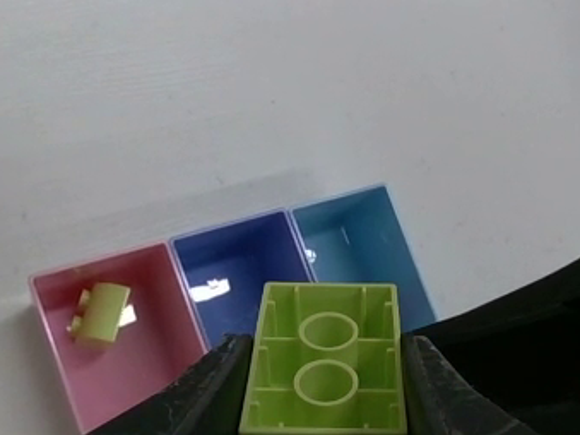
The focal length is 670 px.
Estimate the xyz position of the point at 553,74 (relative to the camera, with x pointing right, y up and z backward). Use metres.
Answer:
(0.252, 0.137, -0.633)

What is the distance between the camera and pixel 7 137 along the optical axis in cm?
43.5

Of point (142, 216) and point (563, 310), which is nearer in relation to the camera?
point (563, 310)

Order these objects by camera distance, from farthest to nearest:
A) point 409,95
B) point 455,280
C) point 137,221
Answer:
1. point 409,95
2. point 455,280
3. point 137,221

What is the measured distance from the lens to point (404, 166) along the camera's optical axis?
0.537 metres

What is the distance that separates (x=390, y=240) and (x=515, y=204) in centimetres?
18.0

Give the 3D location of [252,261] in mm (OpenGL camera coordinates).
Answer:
(-25, -30, -460)

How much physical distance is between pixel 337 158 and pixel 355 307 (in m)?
0.368

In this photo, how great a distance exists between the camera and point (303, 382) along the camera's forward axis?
134 mm

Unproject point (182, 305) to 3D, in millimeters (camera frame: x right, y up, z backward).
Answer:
(-59, -49, -375)

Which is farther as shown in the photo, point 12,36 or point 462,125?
point 462,125

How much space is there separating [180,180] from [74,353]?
0.134 metres

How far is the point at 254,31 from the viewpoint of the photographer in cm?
52.5

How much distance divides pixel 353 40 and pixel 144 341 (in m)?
0.296

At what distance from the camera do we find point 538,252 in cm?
56.1

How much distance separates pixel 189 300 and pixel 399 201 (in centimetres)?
21.8

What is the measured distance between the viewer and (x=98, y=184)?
0.446m

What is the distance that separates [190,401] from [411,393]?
38mm

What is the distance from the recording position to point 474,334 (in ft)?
0.522

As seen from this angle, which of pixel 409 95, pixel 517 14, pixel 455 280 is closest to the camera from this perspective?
pixel 455 280

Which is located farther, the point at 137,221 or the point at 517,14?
the point at 517,14

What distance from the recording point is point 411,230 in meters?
0.520

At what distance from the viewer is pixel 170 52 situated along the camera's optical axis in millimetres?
494
